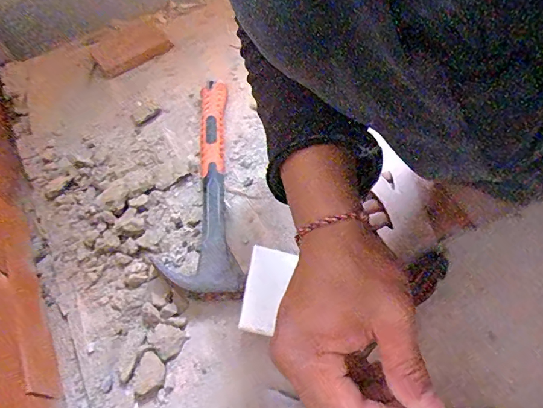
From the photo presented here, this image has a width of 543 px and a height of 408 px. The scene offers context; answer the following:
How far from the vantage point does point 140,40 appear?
631 mm

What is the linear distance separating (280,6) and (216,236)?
0.908 feet

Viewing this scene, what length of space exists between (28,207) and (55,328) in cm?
15.6

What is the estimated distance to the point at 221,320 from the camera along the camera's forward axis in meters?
0.418

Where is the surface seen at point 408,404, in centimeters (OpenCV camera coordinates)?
(6.9, 10.1, 21.0)

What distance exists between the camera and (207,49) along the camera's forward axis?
741 mm

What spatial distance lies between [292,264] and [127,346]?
0.593 feet

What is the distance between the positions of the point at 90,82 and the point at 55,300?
343mm

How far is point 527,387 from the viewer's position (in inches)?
14.84

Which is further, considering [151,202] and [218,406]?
[151,202]

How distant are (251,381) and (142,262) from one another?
0.170 meters

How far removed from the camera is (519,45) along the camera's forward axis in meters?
0.301

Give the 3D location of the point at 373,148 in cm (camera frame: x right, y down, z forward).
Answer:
(6.9, -3.7, 28.2)

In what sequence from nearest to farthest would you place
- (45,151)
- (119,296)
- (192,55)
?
(119,296)
(45,151)
(192,55)

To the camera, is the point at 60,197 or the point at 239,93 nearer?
the point at 60,197

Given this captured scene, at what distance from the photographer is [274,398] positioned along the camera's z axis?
1.237 ft

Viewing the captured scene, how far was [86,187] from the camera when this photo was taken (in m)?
0.498

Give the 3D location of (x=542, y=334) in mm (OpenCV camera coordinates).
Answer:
(260, 125, 398)

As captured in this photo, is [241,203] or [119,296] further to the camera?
[241,203]

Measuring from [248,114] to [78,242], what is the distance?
267 millimetres

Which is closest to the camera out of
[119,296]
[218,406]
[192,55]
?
[218,406]

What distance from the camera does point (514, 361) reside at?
39.0 centimetres

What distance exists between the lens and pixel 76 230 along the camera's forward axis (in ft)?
1.535
